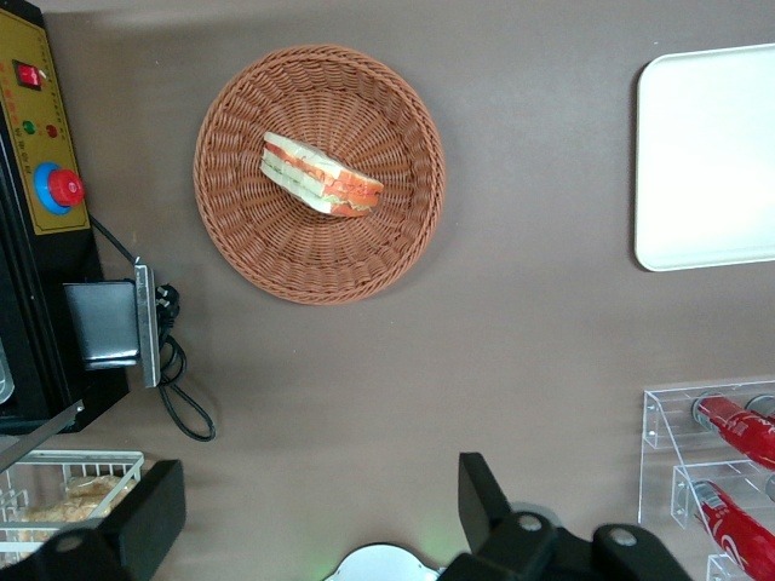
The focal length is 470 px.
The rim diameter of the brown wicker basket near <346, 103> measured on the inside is 28 cm.
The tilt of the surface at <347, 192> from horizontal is 60°.
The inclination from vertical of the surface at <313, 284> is 37°.
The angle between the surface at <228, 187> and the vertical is 39°.
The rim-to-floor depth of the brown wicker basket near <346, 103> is 5 cm.
